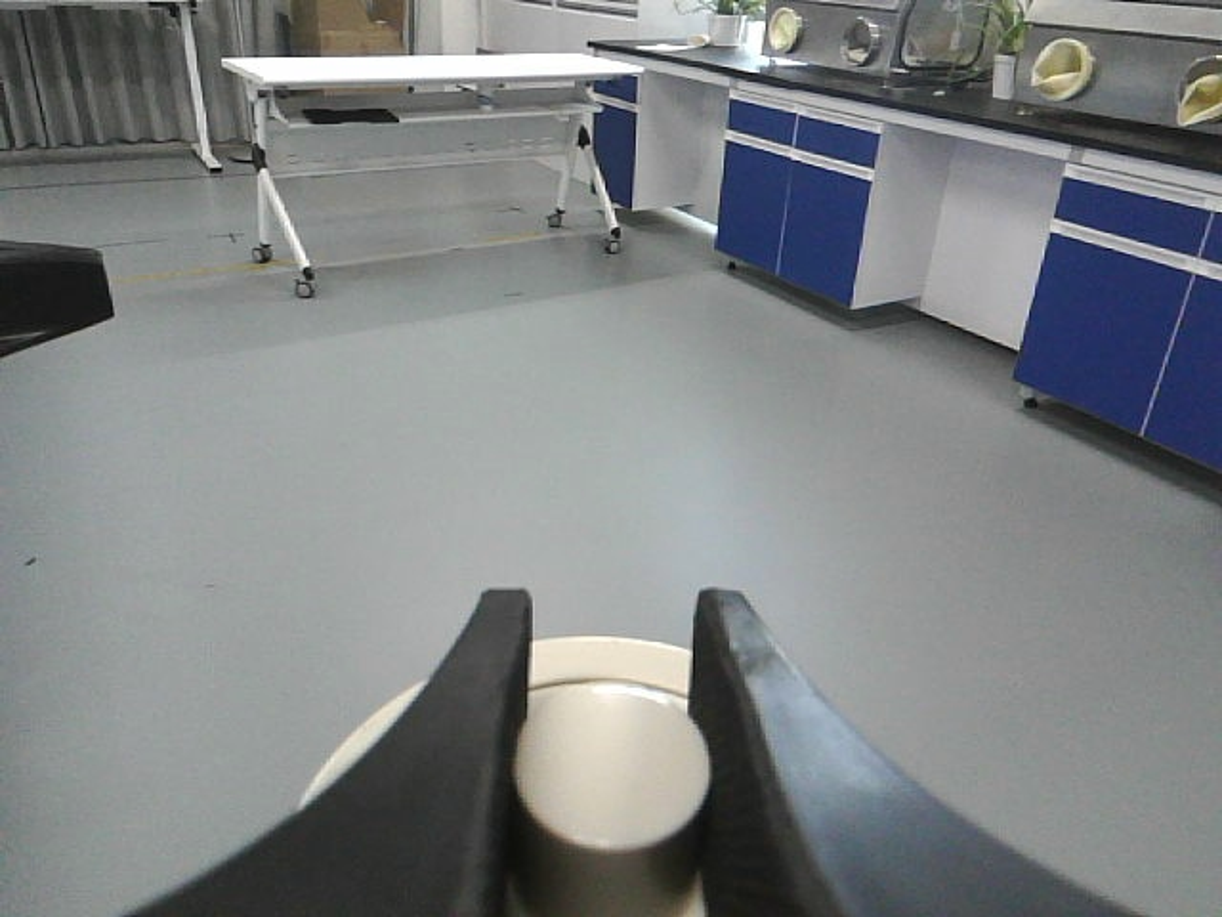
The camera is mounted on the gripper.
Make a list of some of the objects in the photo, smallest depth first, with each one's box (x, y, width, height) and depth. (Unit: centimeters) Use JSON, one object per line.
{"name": "yellow round object", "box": [1031, 38, 65, 63], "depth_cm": 249.8}
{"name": "blue cabinet", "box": [716, 97, 166, 211], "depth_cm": 326.0}
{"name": "white folding table", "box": [221, 53, 421, 245], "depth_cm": 366.9}
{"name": "blue cabinet", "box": [594, 76, 44, 132], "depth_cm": 417.5}

